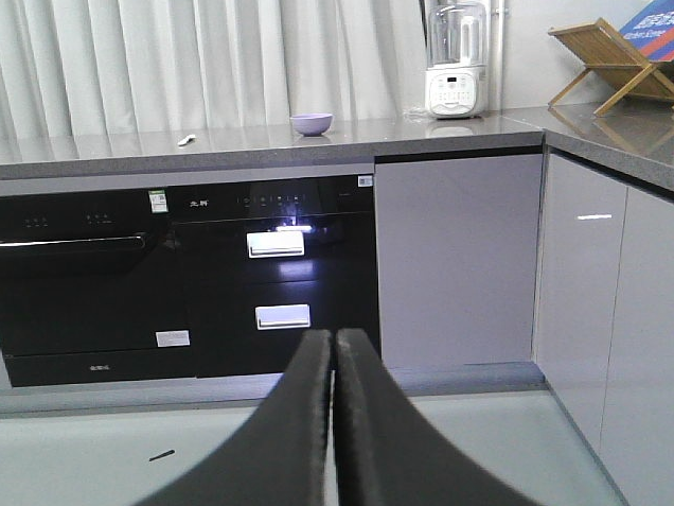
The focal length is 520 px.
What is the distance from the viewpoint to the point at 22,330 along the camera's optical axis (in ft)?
5.213

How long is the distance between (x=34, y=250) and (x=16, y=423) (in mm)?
613

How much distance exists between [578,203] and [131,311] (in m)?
1.253

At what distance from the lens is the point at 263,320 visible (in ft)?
5.176

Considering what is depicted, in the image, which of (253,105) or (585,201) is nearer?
(585,201)

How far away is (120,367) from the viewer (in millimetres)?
1637

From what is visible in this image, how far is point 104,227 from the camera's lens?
1459mm

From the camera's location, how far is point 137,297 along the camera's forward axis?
154.7 centimetres

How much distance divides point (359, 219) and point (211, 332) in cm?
56.9

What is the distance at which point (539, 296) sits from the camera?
1524 millimetres

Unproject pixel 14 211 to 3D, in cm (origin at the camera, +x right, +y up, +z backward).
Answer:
(-89.9, 11.6, -147.1)

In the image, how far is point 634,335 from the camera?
1028mm

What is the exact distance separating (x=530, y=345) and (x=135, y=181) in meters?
1.232

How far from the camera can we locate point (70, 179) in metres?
1.430

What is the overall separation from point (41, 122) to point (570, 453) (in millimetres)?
2161

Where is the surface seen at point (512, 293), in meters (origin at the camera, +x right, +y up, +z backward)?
(0.510, -0.117, -1.540)

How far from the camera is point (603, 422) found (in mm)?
1183

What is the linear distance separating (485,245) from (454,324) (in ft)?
0.844

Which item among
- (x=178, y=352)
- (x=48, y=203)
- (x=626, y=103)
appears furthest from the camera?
(x=626, y=103)

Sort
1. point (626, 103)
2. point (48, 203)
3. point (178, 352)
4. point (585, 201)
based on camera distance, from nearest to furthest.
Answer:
1. point (585, 201)
2. point (48, 203)
3. point (178, 352)
4. point (626, 103)

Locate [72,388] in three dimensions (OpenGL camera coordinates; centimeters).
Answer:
(-82.9, -42.6, -167.4)

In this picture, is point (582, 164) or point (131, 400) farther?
point (131, 400)

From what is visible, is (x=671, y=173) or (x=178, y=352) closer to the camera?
(x=671, y=173)
